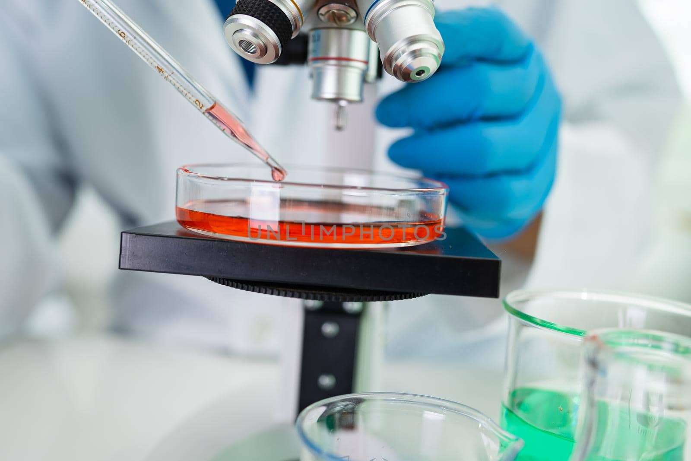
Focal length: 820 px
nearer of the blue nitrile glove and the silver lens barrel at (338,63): the silver lens barrel
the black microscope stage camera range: 10 inches
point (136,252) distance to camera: 10 inches
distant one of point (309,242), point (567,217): point (567,217)
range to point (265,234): 10 inches
